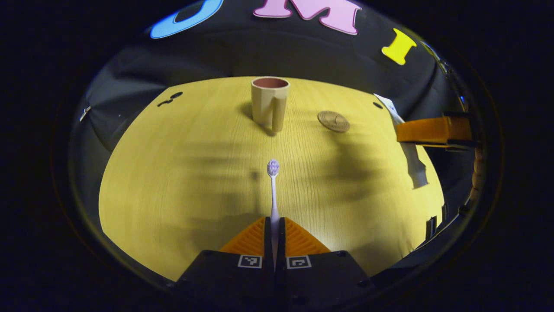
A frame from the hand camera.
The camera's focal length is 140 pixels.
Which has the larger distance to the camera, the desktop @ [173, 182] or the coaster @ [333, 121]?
the coaster
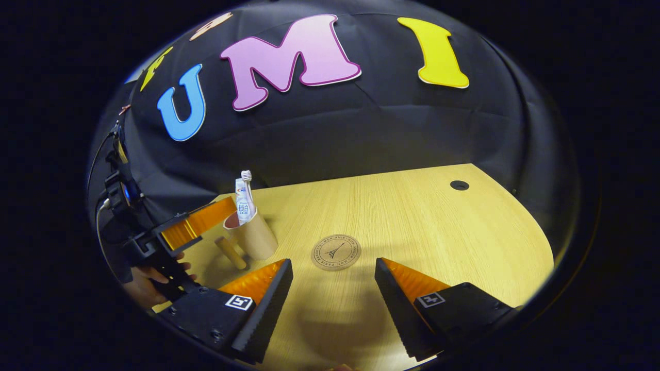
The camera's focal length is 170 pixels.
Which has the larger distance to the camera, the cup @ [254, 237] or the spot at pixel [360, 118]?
the spot at pixel [360, 118]
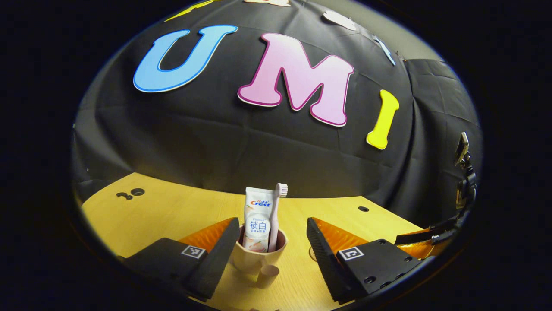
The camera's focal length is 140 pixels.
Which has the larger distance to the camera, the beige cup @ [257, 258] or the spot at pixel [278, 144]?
the spot at pixel [278, 144]
